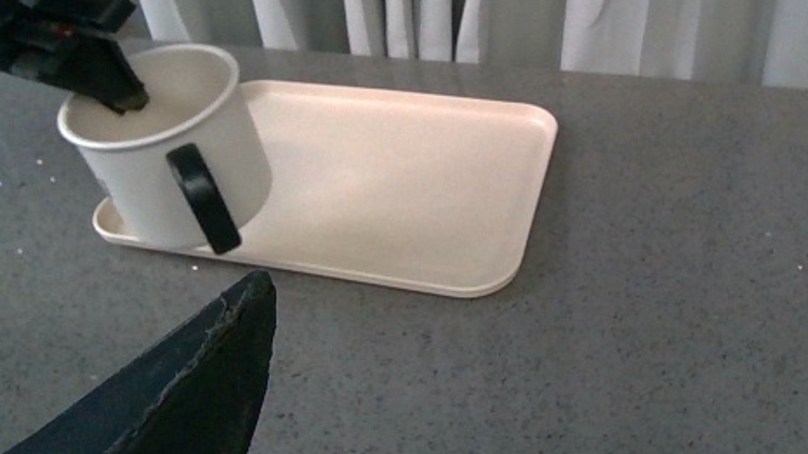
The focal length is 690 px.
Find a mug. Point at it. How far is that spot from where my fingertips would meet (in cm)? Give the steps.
Where the fingertips would meet: at (560, 294), depth ~ 10.0 cm
Mug: at (179, 164), depth ~ 35.8 cm
Ahead = object depth - fingertip depth = 35.8 - 10.0 = 25.8 cm
Right of the fingertips ~ -17.7 cm
Down from the fingertips ~ -0.9 cm
Distance = sqrt(ahead**2 + right**2 + down**2) = sqrt(25.8**2 + (-17.7)**2 + (-0.9)**2) = 31.3 cm
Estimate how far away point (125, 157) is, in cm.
35.8
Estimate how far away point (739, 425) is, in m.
0.352
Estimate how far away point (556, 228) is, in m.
0.483
